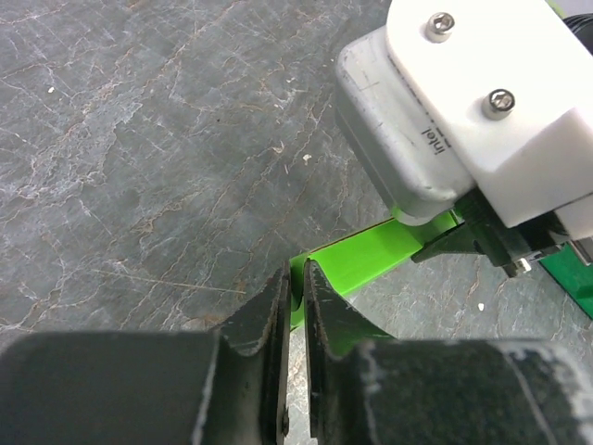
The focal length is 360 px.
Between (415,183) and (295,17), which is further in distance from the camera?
(295,17)

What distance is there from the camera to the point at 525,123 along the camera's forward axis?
0.066 m

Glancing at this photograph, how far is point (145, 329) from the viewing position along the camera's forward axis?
215 mm

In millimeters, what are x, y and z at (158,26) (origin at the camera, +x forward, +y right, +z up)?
(283, -113, 155)

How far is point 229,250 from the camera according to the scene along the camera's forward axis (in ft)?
0.812

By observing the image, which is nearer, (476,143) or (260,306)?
(476,143)

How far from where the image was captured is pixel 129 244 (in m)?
0.224

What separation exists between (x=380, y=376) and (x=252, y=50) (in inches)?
12.97

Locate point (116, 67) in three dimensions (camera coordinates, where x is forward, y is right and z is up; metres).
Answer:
(0.258, -0.133, 0.112)

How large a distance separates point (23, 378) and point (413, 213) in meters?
0.074

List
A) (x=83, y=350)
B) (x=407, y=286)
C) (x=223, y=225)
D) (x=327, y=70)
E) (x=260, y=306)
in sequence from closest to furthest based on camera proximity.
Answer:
(x=83, y=350) < (x=260, y=306) < (x=223, y=225) < (x=407, y=286) < (x=327, y=70)

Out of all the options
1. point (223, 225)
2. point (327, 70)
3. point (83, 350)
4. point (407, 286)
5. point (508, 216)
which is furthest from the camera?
point (327, 70)

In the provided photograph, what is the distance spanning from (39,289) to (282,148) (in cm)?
18.6

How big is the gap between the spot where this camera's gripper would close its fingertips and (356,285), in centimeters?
3.5

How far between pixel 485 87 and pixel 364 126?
0.94 inches

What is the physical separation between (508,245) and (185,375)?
0.064 m

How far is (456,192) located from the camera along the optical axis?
0.234 ft

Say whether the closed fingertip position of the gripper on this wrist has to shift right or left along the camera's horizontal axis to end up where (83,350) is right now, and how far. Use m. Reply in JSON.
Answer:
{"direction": "left", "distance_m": 0.018}

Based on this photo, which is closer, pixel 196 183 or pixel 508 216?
pixel 508 216

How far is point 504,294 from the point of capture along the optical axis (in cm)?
33.9

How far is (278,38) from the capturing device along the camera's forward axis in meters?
0.330

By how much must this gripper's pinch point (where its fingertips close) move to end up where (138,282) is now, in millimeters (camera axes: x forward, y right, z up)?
(70, -97, -16)

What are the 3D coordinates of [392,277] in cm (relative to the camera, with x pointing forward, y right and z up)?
(29.4, 7.3, -4.4)

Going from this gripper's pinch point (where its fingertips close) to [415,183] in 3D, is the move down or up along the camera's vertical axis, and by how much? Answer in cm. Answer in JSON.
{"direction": "up", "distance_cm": 2.7}

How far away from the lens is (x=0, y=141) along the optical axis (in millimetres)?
213

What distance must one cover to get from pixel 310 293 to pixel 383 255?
3.31 inches

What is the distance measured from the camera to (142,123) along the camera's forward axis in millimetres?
252
